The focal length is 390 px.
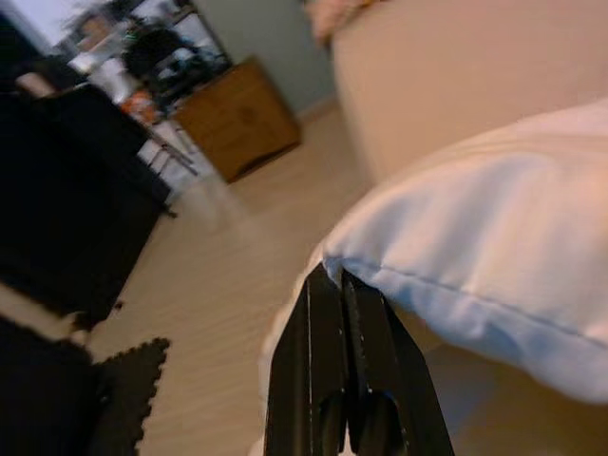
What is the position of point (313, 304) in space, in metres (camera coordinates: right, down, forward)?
(0.002, 0.017, 0.081)

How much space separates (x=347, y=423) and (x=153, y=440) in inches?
42.44

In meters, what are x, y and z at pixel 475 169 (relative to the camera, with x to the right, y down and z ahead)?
(0.036, -0.012, 0.082)

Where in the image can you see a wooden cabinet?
(237,118)

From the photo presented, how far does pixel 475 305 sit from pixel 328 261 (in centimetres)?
3.1

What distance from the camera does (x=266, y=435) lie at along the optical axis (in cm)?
6.3

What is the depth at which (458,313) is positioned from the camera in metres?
0.076

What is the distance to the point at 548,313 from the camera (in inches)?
2.68

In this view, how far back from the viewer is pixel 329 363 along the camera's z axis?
0.231 ft

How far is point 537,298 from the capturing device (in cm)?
7.0

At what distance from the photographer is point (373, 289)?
83 mm

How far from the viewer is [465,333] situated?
77mm

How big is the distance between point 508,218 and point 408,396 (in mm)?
41

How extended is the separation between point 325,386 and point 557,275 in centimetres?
4.7

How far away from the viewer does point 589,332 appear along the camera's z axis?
0.212ft
